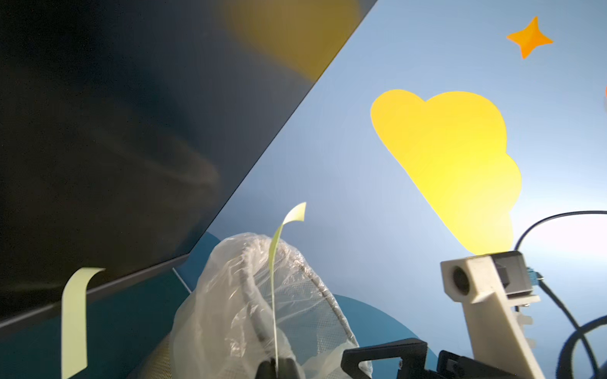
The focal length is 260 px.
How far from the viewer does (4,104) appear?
0.072m

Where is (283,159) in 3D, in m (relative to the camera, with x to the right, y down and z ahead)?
(-0.047, -0.058, 0.567)

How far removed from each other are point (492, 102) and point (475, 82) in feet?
0.144

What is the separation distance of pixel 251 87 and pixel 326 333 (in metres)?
0.355

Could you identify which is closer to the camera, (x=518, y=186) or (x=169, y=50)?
(x=169, y=50)

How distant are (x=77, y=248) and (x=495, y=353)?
0.928ft

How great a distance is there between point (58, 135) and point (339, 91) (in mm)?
501

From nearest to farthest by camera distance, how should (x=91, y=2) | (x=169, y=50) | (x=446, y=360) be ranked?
(x=91, y=2) → (x=169, y=50) → (x=446, y=360)

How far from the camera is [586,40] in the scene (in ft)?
1.558

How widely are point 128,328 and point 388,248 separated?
0.484 metres

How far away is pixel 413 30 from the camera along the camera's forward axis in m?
0.510

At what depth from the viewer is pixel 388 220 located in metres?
0.536

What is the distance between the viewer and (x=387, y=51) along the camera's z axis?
51.9cm

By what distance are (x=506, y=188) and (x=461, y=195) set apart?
0.074 meters

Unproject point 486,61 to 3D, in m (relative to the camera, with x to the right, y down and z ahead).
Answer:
(0.313, -0.204, 0.497)

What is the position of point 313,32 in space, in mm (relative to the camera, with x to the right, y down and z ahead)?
(6, -107, 201)

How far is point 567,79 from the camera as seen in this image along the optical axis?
1.584ft

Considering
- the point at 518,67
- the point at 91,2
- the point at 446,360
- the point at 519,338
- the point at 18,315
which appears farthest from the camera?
the point at 518,67

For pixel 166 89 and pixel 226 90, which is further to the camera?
pixel 226 90

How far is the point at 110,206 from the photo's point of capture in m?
0.137

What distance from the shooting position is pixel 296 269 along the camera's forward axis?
1.303ft

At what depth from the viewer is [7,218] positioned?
0.301 feet
